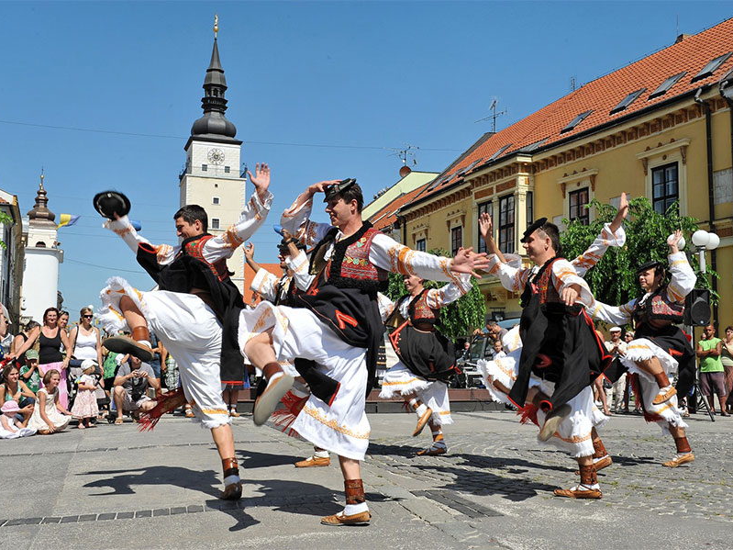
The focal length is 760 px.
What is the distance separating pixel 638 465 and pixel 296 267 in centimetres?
370

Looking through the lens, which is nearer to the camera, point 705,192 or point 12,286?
point 705,192

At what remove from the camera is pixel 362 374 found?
4696mm

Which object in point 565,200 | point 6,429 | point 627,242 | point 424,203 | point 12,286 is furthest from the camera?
point 12,286

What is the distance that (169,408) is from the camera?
5.78 meters

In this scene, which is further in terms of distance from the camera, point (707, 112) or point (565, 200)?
point (565, 200)

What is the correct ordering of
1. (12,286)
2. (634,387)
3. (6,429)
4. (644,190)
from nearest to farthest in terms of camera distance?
(634,387) → (6,429) → (644,190) → (12,286)

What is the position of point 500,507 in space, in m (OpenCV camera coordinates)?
(0.85, 1.48, 4.86)

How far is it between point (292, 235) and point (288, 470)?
6.88 feet

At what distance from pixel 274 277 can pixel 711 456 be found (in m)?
5.00

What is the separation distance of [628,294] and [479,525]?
16.8 metres

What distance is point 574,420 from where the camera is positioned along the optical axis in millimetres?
5292

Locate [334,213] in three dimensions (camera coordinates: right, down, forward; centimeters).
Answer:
(-21, -39, 490)

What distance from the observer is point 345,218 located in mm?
4884

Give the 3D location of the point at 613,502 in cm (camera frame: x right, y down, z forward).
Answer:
(166, 153, 511)

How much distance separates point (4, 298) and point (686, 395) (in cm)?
5574

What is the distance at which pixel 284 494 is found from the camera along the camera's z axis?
5185mm

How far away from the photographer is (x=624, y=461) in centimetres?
750

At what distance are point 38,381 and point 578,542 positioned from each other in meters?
9.75

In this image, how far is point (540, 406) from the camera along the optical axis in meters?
5.42

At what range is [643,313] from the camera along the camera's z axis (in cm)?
755

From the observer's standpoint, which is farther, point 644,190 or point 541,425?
point 644,190

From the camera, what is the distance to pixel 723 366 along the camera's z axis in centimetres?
1600
